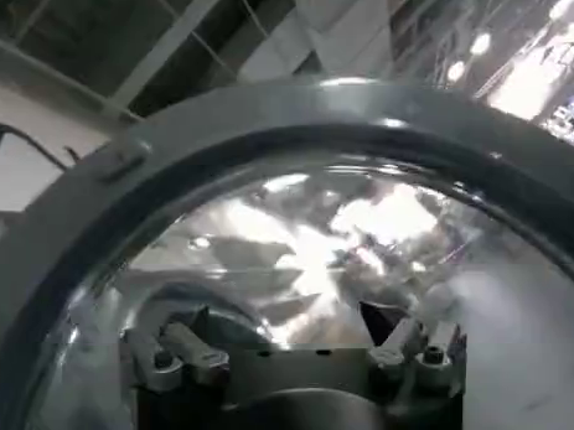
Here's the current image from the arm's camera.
What's the distance from my viewpoint to pixel (x=357, y=32), in cm? No need to be exact.
Somewhere near 581 cm.

So how far away from us is pixel (x=270, y=16) in this picture, in cm? No need to be exact.
Roughly 515 cm.

Say whether pixel (x=308, y=6) sits closer to the lens than pixel (x=315, y=52) does.
Yes.

Can you estimate how far pixel (x=378, y=17) is from pixel (x=270, y=16), in cm? No need to be exact.
Estimated: 162 cm.

need distance pixel (x=233, y=62) to pixel (x=221, y=70)
Answer in cm. No need to be exact.
About 19 cm.

What's the depth to pixel (x=233, y=62), in cm? No need to be exact.
Close to 536 cm.

How far do you reckon pixel (x=315, y=52) is from pixel (x=357, y=32), in cm? No need to be exact.
My estimate is 74 cm.

